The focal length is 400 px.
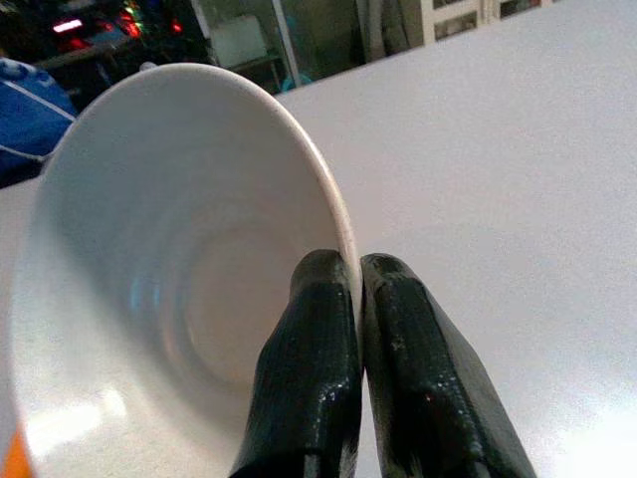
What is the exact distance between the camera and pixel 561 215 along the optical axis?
266mm

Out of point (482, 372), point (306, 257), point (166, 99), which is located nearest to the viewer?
point (482, 372)

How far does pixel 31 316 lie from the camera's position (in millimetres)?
158

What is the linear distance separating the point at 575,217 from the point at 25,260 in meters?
0.301

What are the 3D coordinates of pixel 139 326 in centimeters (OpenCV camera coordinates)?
(-7.5, 3.9, 16.8)

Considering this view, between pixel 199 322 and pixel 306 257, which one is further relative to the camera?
pixel 199 322

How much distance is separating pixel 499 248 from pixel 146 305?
209 mm

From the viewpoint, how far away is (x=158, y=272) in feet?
0.551

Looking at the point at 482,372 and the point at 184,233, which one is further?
the point at 184,233

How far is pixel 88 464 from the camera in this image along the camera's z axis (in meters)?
0.145

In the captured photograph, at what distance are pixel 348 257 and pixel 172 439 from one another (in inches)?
4.46

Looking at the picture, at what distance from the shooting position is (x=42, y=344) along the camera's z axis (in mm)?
159

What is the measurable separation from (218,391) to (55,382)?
0.212 ft

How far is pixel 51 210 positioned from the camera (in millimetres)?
156

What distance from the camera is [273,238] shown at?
0.142 metres

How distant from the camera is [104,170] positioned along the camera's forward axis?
15.2 centimetres

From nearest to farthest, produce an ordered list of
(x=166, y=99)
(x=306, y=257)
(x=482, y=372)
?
(x=482, y=372)
(x=306, y=257)
(x=166, y=99)

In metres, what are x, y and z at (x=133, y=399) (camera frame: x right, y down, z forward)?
(-0.074, 0.066, 0.160)

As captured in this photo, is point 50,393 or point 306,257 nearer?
point 306,257

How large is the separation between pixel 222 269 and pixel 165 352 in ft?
0.143

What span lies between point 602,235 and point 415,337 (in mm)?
239

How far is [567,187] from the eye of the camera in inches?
11.26

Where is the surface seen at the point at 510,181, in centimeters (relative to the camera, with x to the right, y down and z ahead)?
(14.7, -4.0, 30.9)
